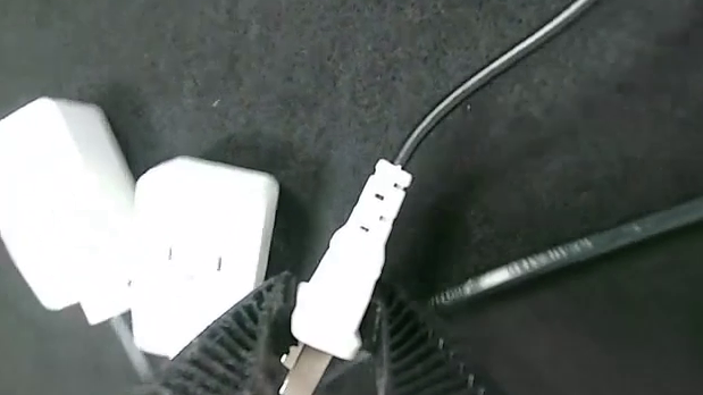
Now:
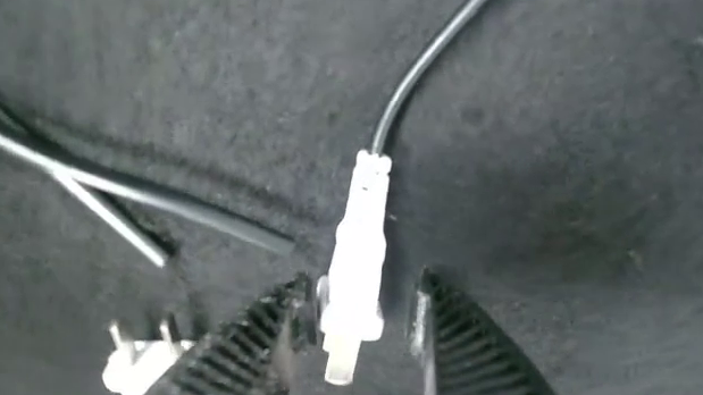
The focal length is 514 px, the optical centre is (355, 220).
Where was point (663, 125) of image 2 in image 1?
out of view
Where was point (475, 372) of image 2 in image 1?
on the gripper
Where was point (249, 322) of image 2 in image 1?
on the gripper
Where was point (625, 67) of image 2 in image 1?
out of view
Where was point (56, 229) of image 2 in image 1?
out of view
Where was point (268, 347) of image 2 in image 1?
on the gripper
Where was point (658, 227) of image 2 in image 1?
out of view
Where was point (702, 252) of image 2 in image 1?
out of view
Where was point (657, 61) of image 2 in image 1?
out of view
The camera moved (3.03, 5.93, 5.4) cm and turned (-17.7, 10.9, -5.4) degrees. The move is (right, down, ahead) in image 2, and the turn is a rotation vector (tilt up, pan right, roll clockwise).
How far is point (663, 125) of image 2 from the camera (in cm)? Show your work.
In image 1: out of view, so can't triangulate
Estimated depth ≈ 11.0 cm
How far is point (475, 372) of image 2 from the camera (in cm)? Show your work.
In image 1: it moves with the camera, so can't triangulate
Estimated depth ≈ 9.3 cm
